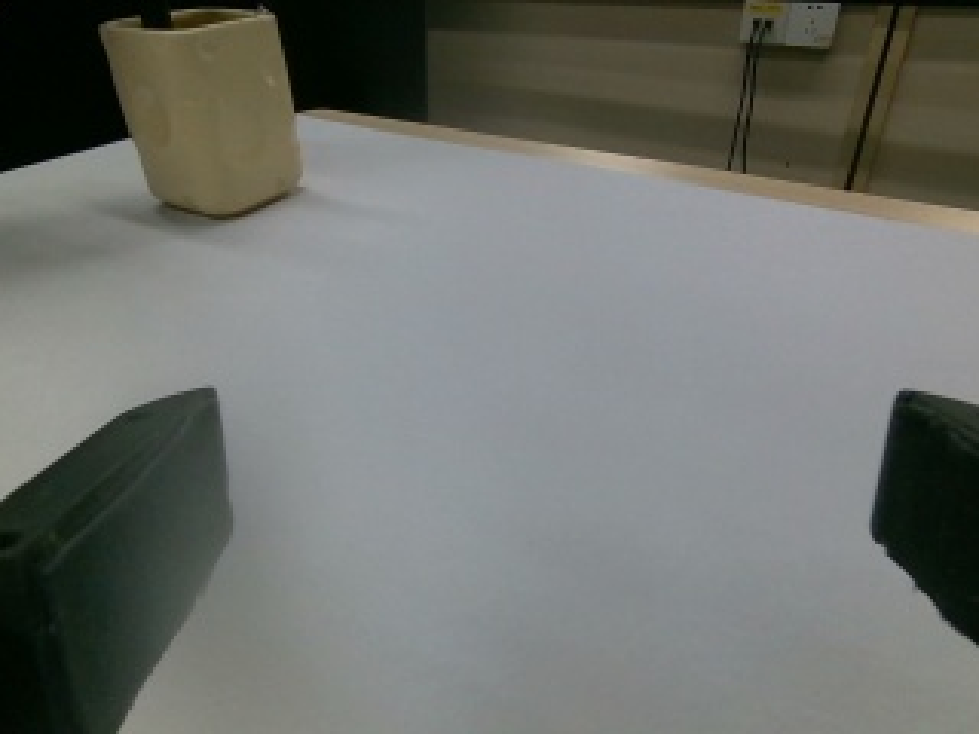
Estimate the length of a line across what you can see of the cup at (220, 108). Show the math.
Physical size ≈ 9.6 cm
Endpoints: (129, 127), (288, 95)
Apparent size = sqrt((288 - 129)^2 + (127 - 95)^2) = 162 px
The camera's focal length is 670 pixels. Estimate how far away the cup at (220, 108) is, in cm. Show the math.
Distance = focal length * physical size / apparent size = 670 * 9.6 / 162 = 39.7 cm
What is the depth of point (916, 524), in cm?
8.4
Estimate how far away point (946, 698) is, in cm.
15.2
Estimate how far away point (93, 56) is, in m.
0.903
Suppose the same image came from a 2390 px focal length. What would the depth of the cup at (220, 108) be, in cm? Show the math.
Distance = focal length * physical size / apparent size = 2390 * 9.6 / 162 = 141.6 cm
